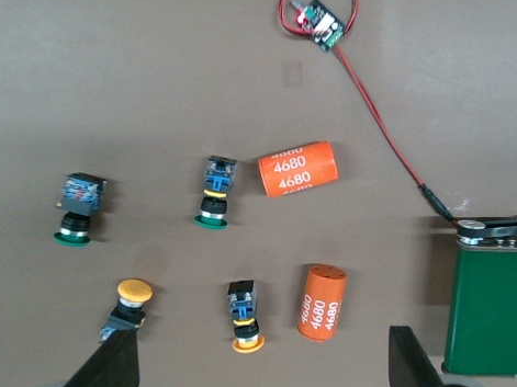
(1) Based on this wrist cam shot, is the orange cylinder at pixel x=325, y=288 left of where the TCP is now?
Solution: no
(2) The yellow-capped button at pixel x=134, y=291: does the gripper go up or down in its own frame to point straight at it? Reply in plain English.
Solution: In the gripper's own frame, pointing straight at the yellow-capped button at pixel x=134, y=291 requires the gripper to move down.
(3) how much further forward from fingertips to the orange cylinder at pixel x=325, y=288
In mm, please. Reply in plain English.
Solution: Depth-wise, along the approach, the orange cylinder at pixel x=325, y=288 lies in front of the fingers by 314 millimetres.
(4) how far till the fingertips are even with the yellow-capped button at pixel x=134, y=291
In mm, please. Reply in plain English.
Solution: Measured along the approach axis, the fingertips are short of the yellow-capped button at pixel x=134, y=291 by 321 millimetres.
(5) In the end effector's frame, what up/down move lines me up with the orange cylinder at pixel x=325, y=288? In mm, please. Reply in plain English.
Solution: The up/down offset of the orange cylinder at pixel x=325, y=288 from the tool axis, in gripper coordinates, is 95 millimetres down.
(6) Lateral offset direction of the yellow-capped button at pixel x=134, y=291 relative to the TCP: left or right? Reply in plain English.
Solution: To reach the yellow-capped button at pixel x=134, y=291, the hand has to go left.
